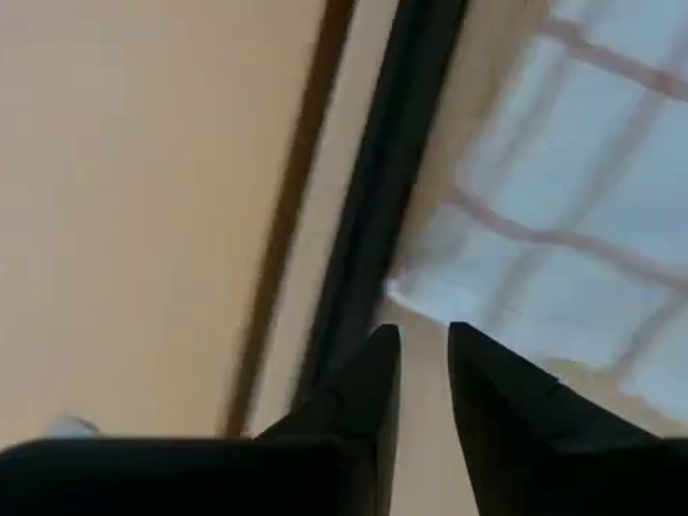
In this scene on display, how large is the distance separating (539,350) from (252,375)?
4.74 inches

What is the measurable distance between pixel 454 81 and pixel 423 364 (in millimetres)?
105

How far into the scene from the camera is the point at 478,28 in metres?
0.163

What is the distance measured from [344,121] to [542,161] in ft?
0.245

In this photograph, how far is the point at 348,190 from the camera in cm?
18.2

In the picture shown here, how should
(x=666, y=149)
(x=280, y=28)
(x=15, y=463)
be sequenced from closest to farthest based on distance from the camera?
1. (x=15, y=463)
2. (x=666, y=149)
3. (x=280, y=28)

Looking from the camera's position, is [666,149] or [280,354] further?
[280,354]

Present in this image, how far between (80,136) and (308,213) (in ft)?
0.416

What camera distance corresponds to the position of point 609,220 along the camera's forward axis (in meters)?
0.153

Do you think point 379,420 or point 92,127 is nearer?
point 379,420

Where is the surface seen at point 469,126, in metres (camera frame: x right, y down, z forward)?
(0.045, -0.047, 0.168)

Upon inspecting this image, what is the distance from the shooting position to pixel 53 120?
24.4 centimetres

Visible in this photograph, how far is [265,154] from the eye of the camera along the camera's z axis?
19.9cm

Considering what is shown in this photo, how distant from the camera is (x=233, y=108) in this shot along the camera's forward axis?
0.203m

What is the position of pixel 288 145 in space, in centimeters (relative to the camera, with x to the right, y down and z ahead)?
(-2.2, -4.5, 19.4)

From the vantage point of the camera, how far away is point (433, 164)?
0.174m

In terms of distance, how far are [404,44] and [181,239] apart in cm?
12.6

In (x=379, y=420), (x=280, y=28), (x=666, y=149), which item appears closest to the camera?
(x=379, y=420)

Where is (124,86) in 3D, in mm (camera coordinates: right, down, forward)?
(-99, -78, 225)

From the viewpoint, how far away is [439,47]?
165mm

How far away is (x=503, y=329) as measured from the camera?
0.169m

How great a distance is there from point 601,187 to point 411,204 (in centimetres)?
6.6

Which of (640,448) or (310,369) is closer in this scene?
(640,448)
